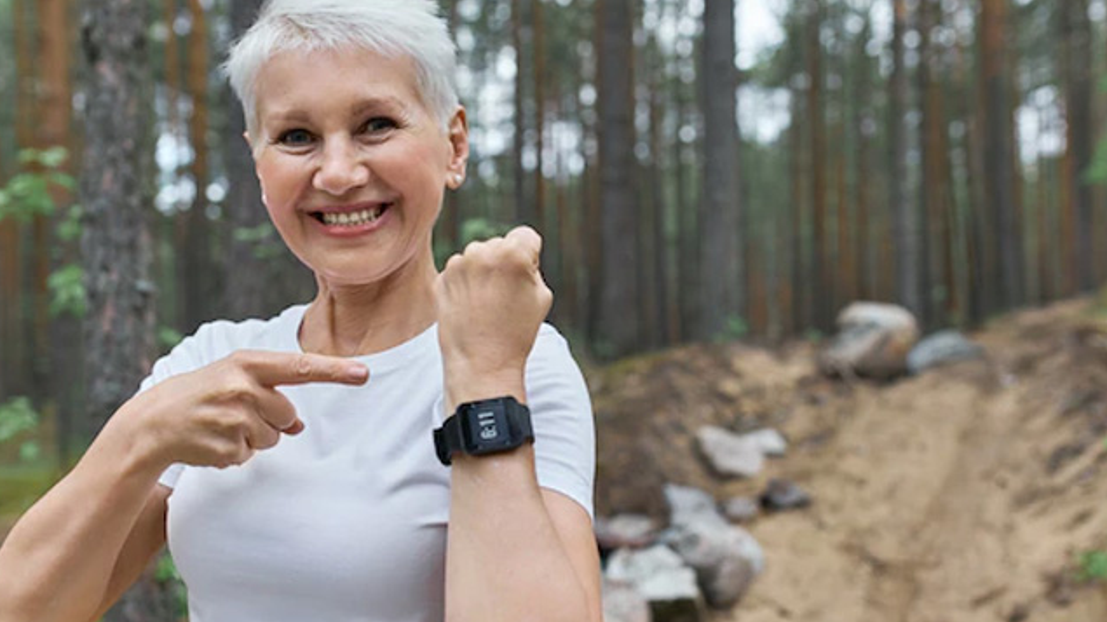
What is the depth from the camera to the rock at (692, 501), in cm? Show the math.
Edges: (666, 504), (717, 504)
Physical span across the line of sight ≈ 36.5 cm
Span in the image = 717 - 666 = 51 px
Focal length ≈ 960 px
Distance = focal length * physical span / span in the image = 960 * 36.5 / 51 = 687.1 cm
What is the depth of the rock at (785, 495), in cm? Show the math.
Edges: (759, 497), (811, 497)
Physical span across the line of sight ≈ 39.7 cm
Span in the image = 811 - 759 = 52 px
Distance = focal length * physical span / span in the image = 960 * 39.7 / 52 = 732.9 cm
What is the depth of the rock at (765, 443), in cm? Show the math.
Edges: (753, 430), (784, 454)
Physical span across the line of sight ≈ 33.5 cm
Span in the image = sqrt((784 - 753)^2 + (454 - 430)^2) = 39 px
Distance = focal length * physical span / span in the image = 960 * 33.5 / 39 = 824.6 cm
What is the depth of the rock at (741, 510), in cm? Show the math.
Edges: (722, 510), (760, 510)
Physical span across the line of sight ≈ 28.2 cm
Span in the image = 760 - 722 = 38 px
Distance = focal length * physical span / span in the image = 960 * 28.2 / 38 = 712.4 cm
